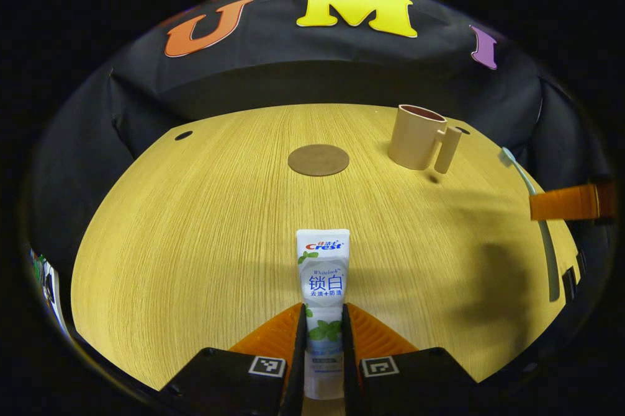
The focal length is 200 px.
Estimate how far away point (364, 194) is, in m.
0.23
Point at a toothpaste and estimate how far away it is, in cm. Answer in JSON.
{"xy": [322, 243], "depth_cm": 14.1}
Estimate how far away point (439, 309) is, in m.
0.14
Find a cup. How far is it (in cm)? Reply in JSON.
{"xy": [419, 129], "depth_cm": 21.3}
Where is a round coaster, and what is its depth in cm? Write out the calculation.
Pixel: (317, 160)
Endpoints: (288, 159), (349, 159)
Size in pixels = 349 - 288 = 61 px
Actual size ≈ 8.8 cm
Distance = focal length × actual size / size in pixels = 200 × 8.8 / 61 = 28.9 cm
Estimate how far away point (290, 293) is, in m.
0.15
